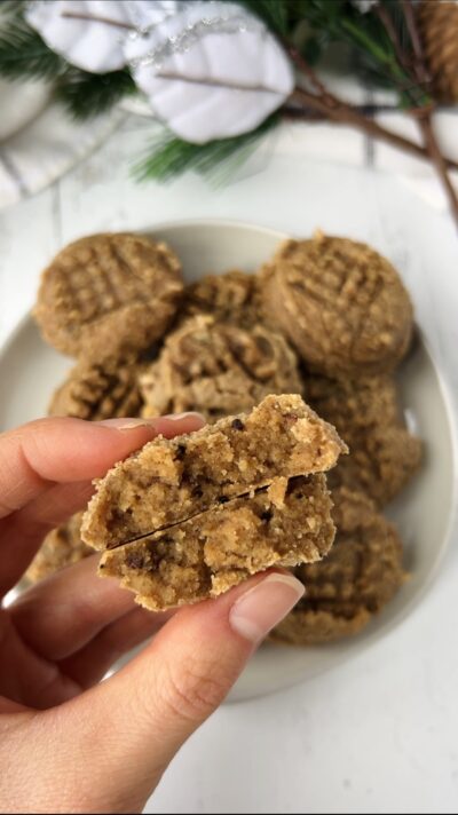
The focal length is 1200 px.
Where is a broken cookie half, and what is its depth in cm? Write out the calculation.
Pixel: (216, 505)
Edge pixels: (102, 558), (345, 448)
Size in the image = sqrt((345 - 102)**2 + (558 - 448)**2) = 267 px
Real size ~ 6.3 cm
Depth = focal length * real size / size in the image = 1200 * 6.3 / 267 = 28.3 cm
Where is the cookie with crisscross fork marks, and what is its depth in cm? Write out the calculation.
Pixel: (218, 369)
Edge pixels: (140, 380), (295, 357)
Size in the image = sqrt((295 - 140)**2 + (380 - 357)**2) = 157 px
Real size ~ 4.8 cm
Depth = focal length * real size / size in the image = 1200 * 4.8 / 157 = 36.7 cm
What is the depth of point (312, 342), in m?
0.381
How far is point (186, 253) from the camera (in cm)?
41.1
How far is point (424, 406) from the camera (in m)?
0.399
